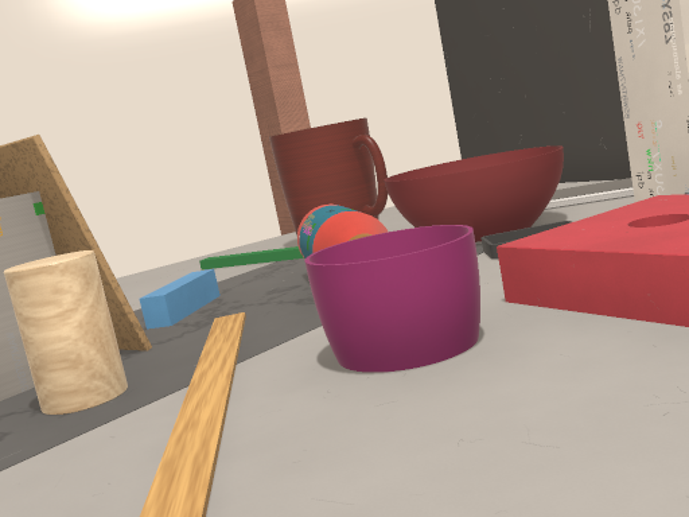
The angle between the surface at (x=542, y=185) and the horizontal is 65 degrees.
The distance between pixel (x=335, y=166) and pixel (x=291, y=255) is 9.3 cm.
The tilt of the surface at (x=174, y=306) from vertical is 1 degree.
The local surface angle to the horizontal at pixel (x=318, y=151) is 88 degrees.
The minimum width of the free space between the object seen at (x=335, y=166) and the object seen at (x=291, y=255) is 2.5 cm.
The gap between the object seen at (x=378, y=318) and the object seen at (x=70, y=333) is 10.3 cm.
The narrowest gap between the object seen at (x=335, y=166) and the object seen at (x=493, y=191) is 2.3 cm.
